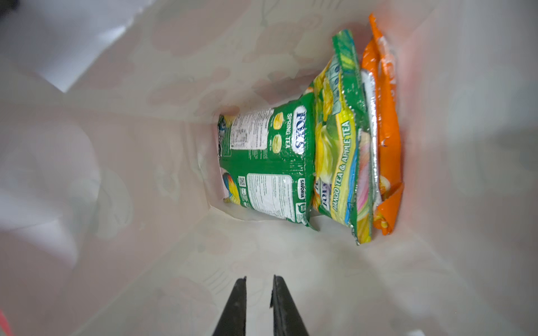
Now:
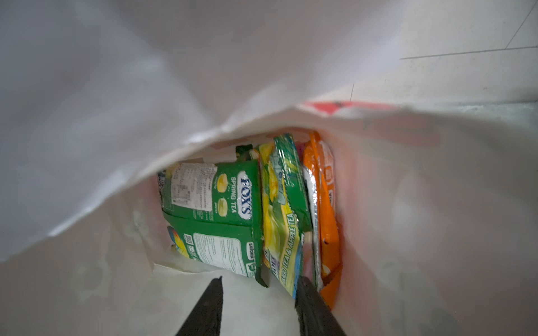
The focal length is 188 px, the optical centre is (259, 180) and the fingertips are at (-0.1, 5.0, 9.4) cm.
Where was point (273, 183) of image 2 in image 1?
[328, 103]
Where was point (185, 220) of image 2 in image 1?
[241, 162]
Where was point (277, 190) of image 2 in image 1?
[332, 105]
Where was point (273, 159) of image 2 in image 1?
[330, 70]
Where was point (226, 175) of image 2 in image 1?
[283, 113]
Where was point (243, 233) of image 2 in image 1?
[295, 169]
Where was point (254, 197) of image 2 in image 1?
[308, 127]
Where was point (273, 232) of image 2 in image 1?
[326, 155]
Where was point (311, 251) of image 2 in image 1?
[368, 157]
